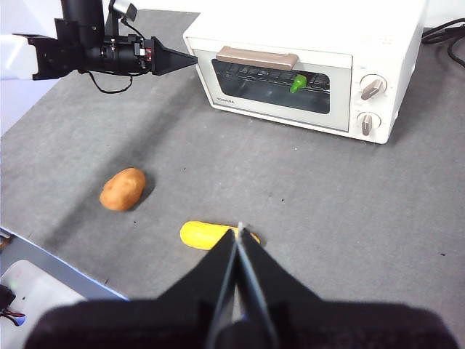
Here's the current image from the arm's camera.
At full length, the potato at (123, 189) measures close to 4 in.
